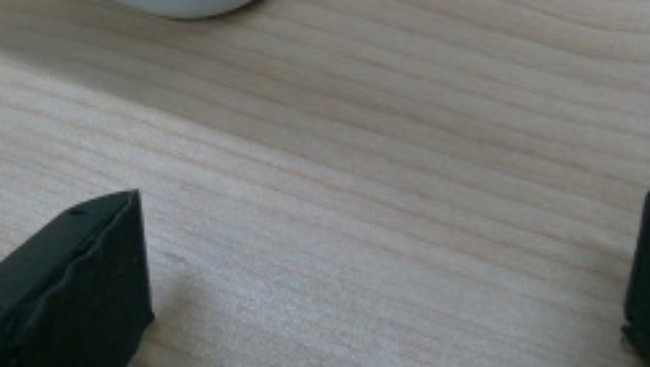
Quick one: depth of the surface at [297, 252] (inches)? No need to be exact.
Somewhere near 4 in.
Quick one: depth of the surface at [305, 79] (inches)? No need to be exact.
Somewhere near 5 in.
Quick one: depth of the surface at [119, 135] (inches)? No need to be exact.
Somewhere near 5 in.
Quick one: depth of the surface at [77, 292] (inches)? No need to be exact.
Somewhere near 3 in.
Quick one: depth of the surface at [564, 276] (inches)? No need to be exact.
Somewhere near 4 in.
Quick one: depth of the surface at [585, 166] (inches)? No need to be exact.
Somewhere near 4 in.
